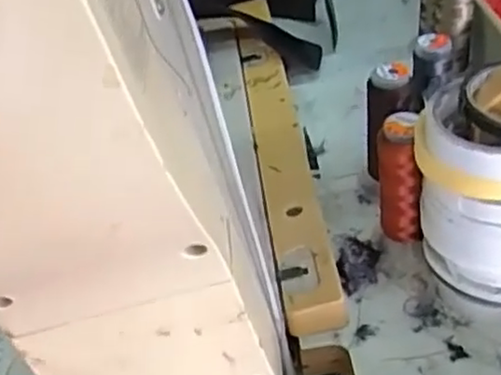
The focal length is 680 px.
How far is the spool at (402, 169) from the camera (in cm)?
54.0
